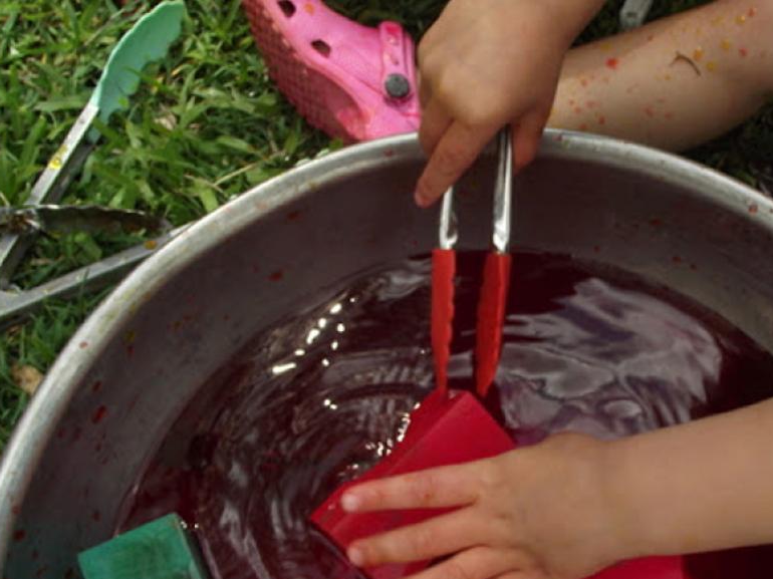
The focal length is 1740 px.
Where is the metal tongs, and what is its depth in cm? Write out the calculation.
Location: (490, 277)
Opposite edges: (445, 388), (502, 130)
Size in the image = sqrt((502 - 445)^2 + (388 - 130)^2) = 264 px
Real size ≈ 12.5 cm
Distance from the camera = focal length * real size / size in the image = 1740 * 12.5 / 264 = 82.4 cm
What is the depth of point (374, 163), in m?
0.86
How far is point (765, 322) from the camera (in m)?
0.92
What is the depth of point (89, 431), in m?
0.83
